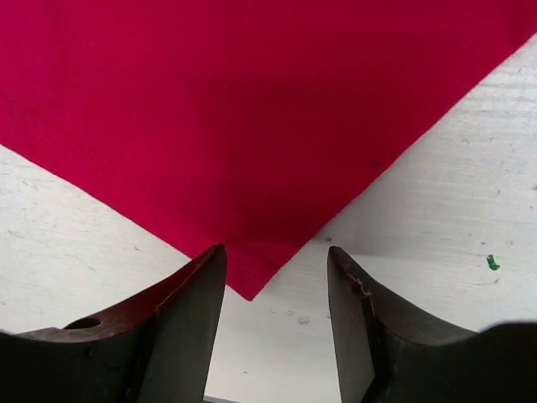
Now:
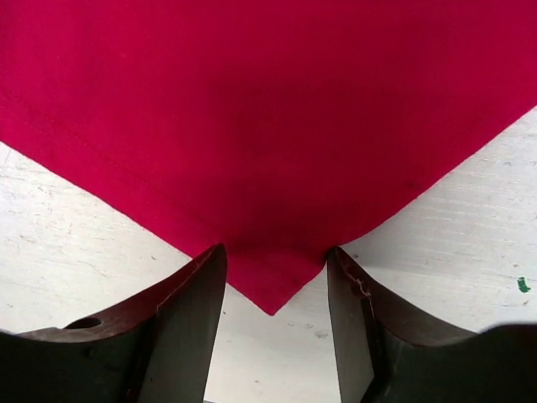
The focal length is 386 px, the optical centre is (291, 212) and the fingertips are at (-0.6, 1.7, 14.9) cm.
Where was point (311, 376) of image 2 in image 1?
[297, 365]
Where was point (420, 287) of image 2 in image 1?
[394, 268]
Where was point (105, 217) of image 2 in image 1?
[89, 209]
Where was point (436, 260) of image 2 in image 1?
[407, 241]
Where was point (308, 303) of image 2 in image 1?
[289, 288]
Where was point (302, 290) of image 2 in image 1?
[282, 276]
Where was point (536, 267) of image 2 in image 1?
[503, 244]
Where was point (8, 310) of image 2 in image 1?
[1, 307]
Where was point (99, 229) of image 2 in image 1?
[84, 221]
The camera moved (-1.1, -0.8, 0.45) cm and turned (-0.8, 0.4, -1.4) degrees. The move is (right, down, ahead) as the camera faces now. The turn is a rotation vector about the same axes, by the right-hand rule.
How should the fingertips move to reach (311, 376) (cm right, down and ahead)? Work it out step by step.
Match in image 1: (297, 365)
Lens distortion: small
With the camera's turn undone = (297, 365) rotated by (0.8, -0.4, 1.4) degrees = (291, 359)
Parallax in x = 291 - 311 = -20 px
Pixels from centre = 291 - 291 = 0 px
Depth = (focal length × move right - pixels from centre × move ahead) / parallax = (386 × (-1.1) - 0 × 0.45) / (-20) = (-424.6 - 0) / (-20) = -424.6 / (-20) = 21.2 cm
Right of the camera = (x - centre x) × depth / focal length = (311 - 291) × 21.2 / 386 = 1.1 cm
Down from the camera = (y - centre y) × depth / focal length = (376 - 212) × 21.2 / 386 = 9.0 cm
From the fingertips = (right, down, depth) - fingertips = (1.1, 9.0, 21.2) - (-0.6, 1.7, 14.9) = (1.7, 7.3, 6.3) cm
If I closed now, would that point be between the fingertips? no
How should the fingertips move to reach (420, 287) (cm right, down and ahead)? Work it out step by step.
Match in image 1: (394, 268)
Lens distortion: small
With the camera's turn undone = (394, 268) rotated by (0.8, -0.4, 1.4) degrees = (390, 265)
Parallax in x = 390 - 420 = -30 px
Pixels from centre = 390 - 291 = 99 px
Depth = (focal length × move right - pixels from centre × move ahead) / parallax = (386 × (-1.1) - 99 × 0.45) / (-30) = (-424.6 - 44.55) / (-30) = -469.15 / (-30) = 15.6 cm
Right of the camera = (x - centre x) × depth / focal length = (420 - 291) × 15.6 / 386 = 5.2 cm
Down from the camera = (y - centre y) × depth / focal length = (287 - 212) × 15.6 / 386 = 3.0 cm
From the fingertips = (right, down, depth) - fingertips = (5.2, 3.0, 15.6) - (-0.6, 1.7, 14.9) = (5.8, 1.3, 0.7) cm
If I closed now, would that point be between the fingertips? no
